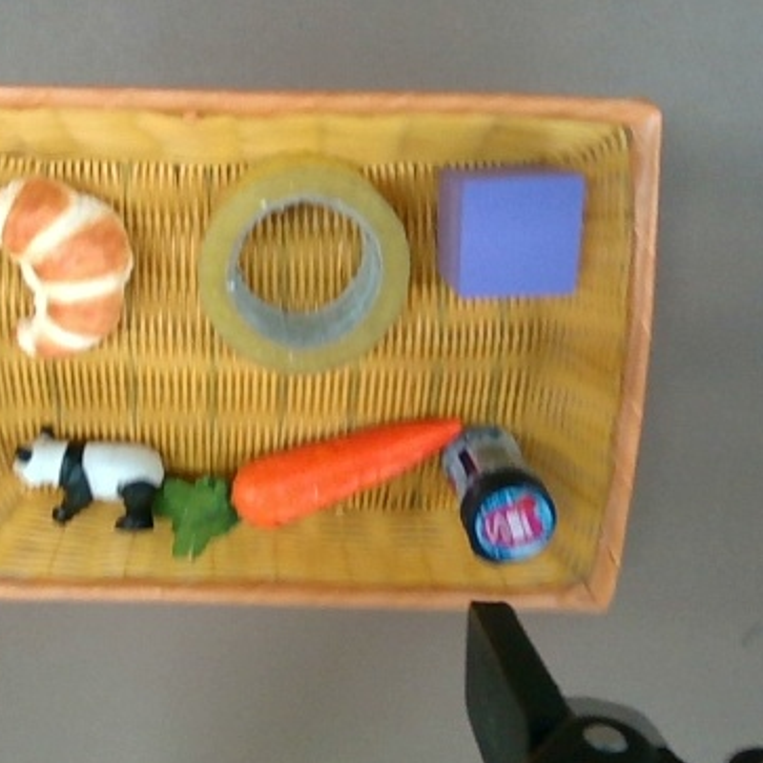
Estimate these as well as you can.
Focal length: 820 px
Switching this landscape shot to portrait by rotating it 90 degrees to the left, is the croissant below or above the tape?
Below
Viewed upside down, would the blue cube at [511, 225] look lower in the photo than the tape?
Yes
If you guide a person sharing the camera's view toward the blue cube at [511, 225] by clock directions, with 12 straight ahead, is it closer to 9 o'clock or 3 o'clock?
3 o'clock
With y measured upward from the image's bottom edge, which of the blue cube at [511, 225] or the tape comes first when sorting by y descending?
The blue cube
If this photo were flipped horizontally, which side would the blue cube at [511, 225] be on, right or left?
Left
Split the photo with one vertical cut so the tape and the croissant land in different parts: is the tape in the right or left part?
Right
